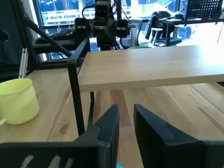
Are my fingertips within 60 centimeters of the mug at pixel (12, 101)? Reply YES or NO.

YES

